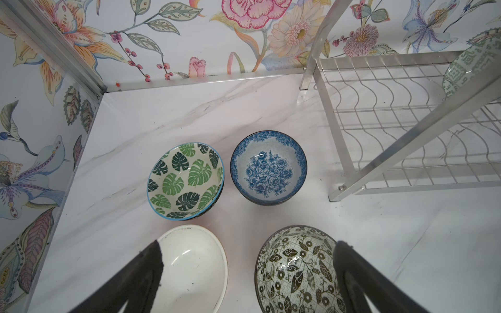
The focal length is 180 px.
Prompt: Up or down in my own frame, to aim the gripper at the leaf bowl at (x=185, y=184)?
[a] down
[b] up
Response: [a]

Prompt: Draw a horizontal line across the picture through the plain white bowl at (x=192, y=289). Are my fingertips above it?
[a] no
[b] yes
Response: [b]

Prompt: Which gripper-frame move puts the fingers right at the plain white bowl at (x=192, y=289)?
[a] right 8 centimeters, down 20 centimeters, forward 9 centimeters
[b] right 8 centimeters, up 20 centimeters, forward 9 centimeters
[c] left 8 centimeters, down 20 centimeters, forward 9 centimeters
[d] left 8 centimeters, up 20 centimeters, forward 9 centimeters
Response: [c]

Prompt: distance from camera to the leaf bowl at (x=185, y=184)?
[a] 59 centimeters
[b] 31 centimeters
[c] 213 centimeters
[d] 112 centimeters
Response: [b]

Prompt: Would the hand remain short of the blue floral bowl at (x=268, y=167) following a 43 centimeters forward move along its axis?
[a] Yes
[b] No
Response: [b]

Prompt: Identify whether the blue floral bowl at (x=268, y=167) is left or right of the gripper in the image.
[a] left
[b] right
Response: [b]

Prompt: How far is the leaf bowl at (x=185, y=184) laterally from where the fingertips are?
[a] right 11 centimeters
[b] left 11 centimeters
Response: [b]

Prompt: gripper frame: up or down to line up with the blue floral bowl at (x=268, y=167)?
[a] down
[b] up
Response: [a]

